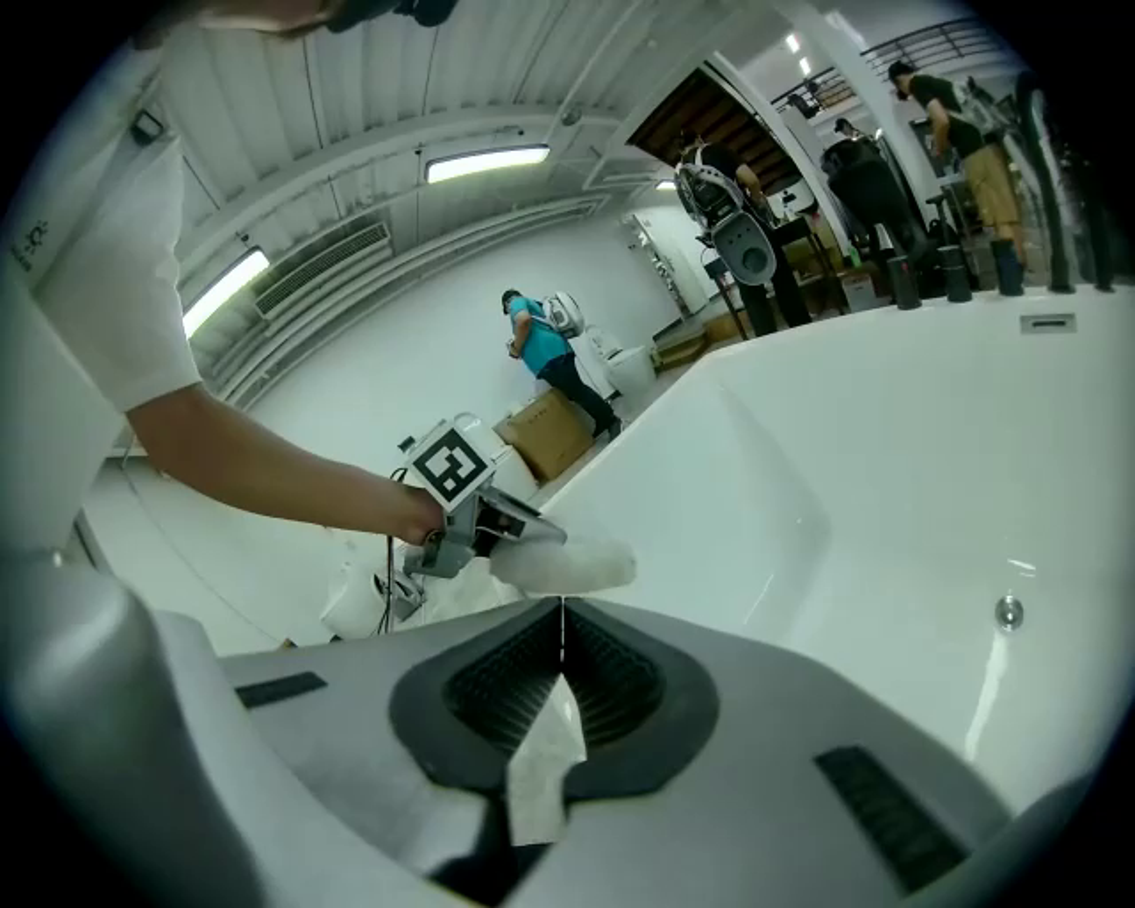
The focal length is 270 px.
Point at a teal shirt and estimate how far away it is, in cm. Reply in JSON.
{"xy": [545, 344], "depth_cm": 195.5}
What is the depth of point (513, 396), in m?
2.764
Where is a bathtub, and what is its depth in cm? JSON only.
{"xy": [767, 538], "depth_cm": 52.3}
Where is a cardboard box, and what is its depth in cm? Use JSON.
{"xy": [545, 433], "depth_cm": 218.1}
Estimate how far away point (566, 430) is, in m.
2.259
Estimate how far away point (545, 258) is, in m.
2.825
